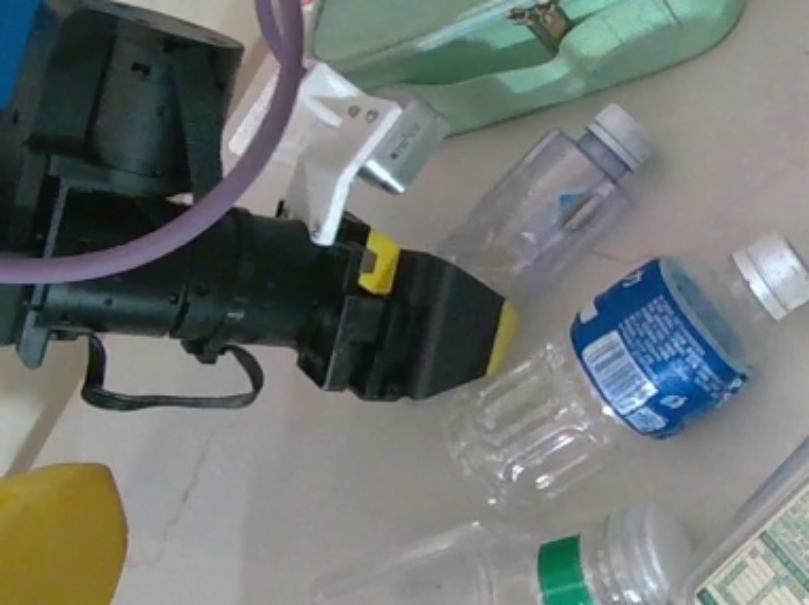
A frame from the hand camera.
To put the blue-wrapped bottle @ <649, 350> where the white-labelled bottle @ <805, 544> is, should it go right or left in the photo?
Right.
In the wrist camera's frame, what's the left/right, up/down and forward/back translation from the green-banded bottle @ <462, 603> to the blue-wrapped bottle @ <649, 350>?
7.0 centimetres right, 9.7 centimetres up, 0.1 centimetres back.
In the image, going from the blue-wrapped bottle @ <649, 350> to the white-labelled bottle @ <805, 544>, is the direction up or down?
Down.
